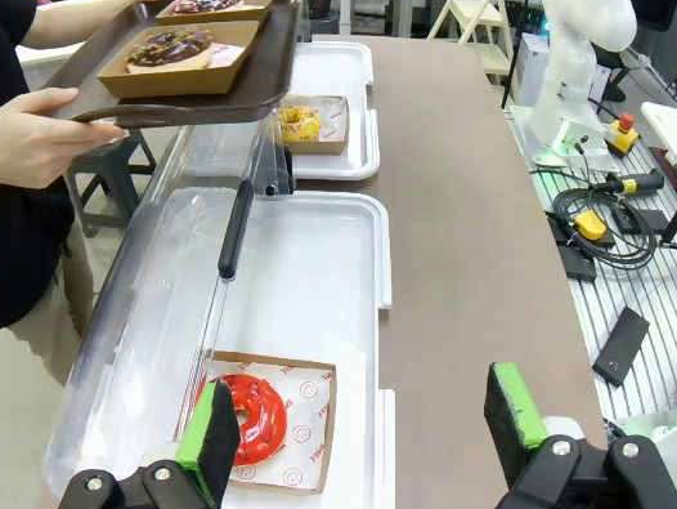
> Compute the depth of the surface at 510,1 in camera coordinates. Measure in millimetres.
2074
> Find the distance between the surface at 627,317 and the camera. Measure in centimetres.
68.6
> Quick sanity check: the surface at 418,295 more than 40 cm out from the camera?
Yes.
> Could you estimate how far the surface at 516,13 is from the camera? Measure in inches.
83.9
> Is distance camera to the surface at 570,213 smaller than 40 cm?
No.
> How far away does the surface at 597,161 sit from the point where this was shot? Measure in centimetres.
95.4
